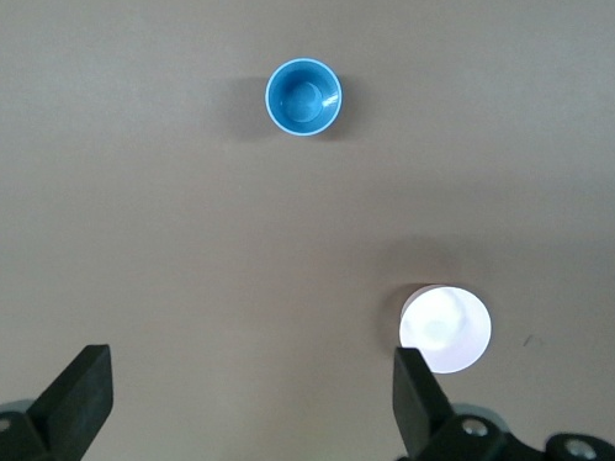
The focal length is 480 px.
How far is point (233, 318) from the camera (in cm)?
66.6
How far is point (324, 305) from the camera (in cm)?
66.2
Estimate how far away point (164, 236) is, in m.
0.652
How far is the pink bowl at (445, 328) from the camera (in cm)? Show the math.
Physical size ≈ 12.6 cm
Opposite edges: (410, 296), (480, 356)
Size in the image = √((480 − 410)² + (356 − 296)²) = 92 px
Distance = focal length × physical size / size in the image = 480 × 12.6 / 92 = 65.7 cm
